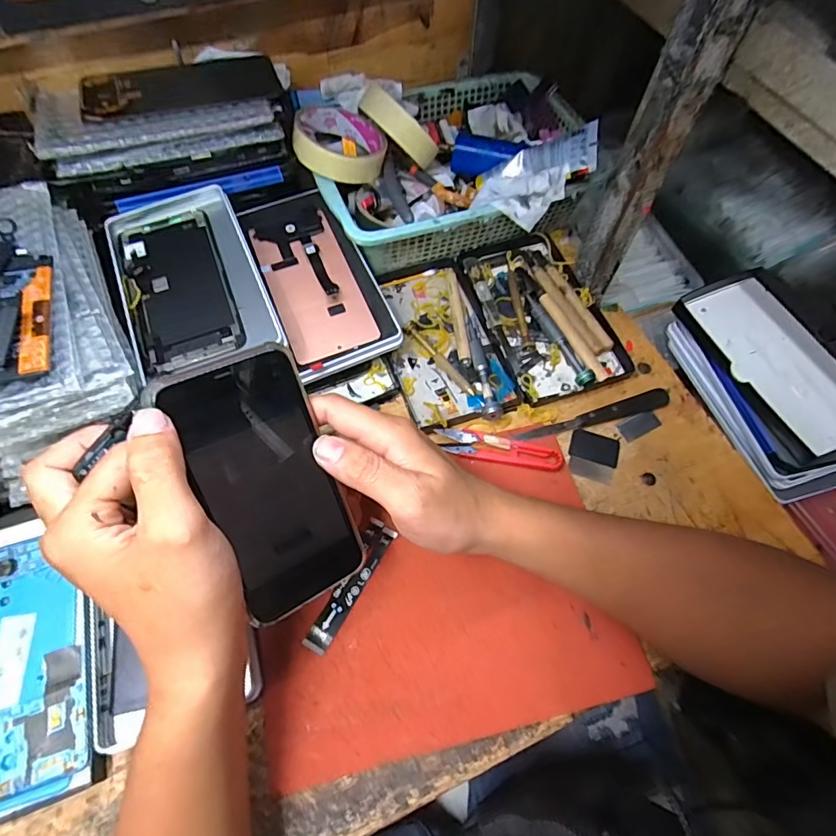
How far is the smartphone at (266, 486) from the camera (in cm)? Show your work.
Opposite edges: (204, 362), (324, 592)
True size across the line of sight ~ 14.7 cm
Size in pixels = sqrt((324 - 204)**2 + (592 - 362)**2) = 259 px
Focal length ~ 470 px
Distance = focal length * true size / size in pixels = 470 * 14.7 / 259 = 26.7 cm
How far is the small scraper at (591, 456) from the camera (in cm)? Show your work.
Opposite edges: (568, 448), (617, 463)
True size across the line of sight ~ 4.4 cm
Size in pixels = sqrt((617 - 568)**2 + (463 - 448)**2) = 51 px
Distance = focal length * true size / size in pixels = 470 * 4.4 / 51 = 40.5 cm
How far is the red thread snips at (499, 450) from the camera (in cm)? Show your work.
Opposite edges: (434, 432), (564, 459)
True size across the line of sight ~ 10.8 cm
Size in pixels = sqrt((564 - 434)**2 + (459 - 432)**2) = 133 px
Distance = focal length * true size / size in pixels = 470 * 10.8 / 133 = 38.2 cm
